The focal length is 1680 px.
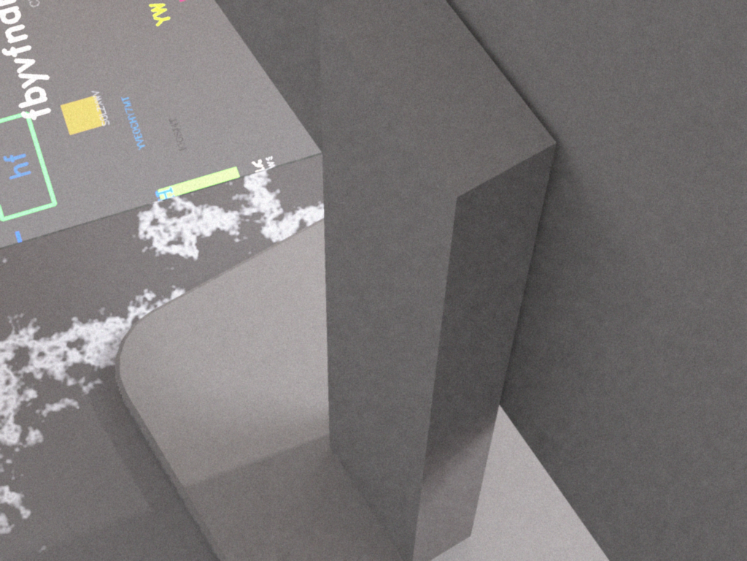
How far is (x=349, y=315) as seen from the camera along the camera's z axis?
0.482m

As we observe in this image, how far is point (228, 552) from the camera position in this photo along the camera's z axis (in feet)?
1.940

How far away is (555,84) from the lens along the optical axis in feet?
1.123

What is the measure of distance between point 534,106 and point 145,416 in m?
0.294

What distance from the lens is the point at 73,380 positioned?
0.630 m

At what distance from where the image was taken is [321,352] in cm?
62.6

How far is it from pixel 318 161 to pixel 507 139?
325mm

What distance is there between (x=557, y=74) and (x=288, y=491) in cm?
29.5

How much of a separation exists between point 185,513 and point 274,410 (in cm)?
4.9

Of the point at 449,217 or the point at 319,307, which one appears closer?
the point at 449,217

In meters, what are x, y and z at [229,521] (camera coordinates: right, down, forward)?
(-0.051, 0.086, 0.596)

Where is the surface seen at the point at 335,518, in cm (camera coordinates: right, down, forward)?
(-1.3, 8.5, 59.7)

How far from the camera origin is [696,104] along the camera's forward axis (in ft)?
0.963

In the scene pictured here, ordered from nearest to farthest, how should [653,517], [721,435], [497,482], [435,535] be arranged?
[721,435], [653,517], [435,535], [497,482]

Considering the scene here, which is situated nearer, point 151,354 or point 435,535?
point 435,535

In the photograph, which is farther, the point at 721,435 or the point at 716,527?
the point at 716,527

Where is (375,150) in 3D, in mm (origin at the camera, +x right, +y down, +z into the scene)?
(0, -29, 381)

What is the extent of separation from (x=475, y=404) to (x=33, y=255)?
0.810 feet

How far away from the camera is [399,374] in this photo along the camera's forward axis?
46.4cm

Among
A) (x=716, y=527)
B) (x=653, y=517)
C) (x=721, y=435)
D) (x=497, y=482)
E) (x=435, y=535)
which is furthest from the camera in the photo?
(x=497, y=482)

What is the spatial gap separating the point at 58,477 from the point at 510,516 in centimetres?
16.5

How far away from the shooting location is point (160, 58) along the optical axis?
5.079 ft

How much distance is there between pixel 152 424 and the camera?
0.612 metres
